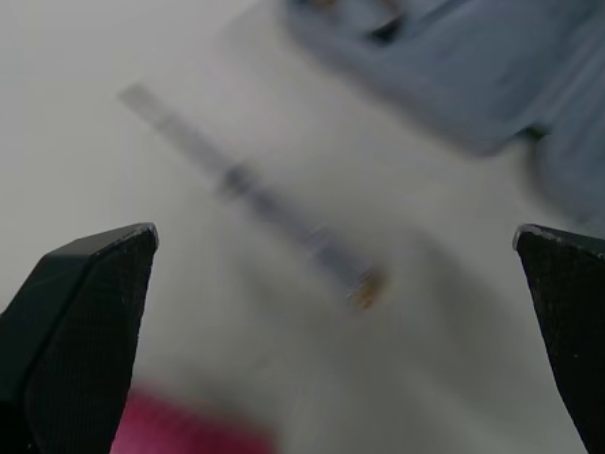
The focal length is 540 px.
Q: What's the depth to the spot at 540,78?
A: About 22.8 cm.
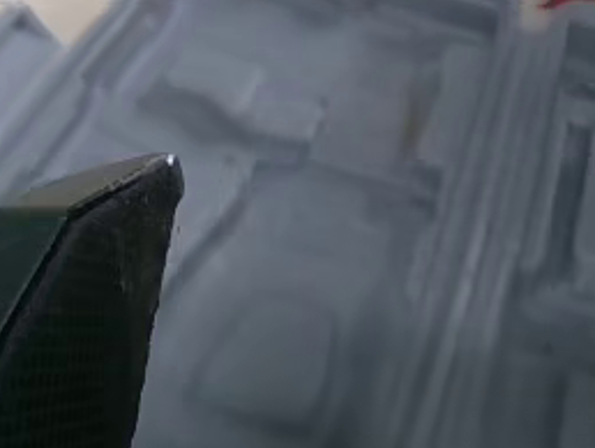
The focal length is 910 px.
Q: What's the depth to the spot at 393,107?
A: About 26.6 cm.
